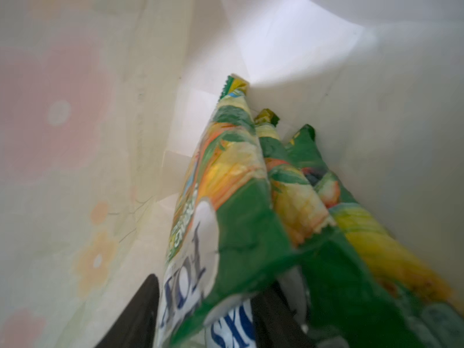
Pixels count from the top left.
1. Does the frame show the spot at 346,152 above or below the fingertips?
above
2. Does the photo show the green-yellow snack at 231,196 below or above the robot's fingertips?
above
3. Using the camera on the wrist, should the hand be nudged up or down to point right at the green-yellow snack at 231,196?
up
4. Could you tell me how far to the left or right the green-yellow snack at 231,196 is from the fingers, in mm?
right: 9 mm
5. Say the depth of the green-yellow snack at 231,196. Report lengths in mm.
roughly 72 mm
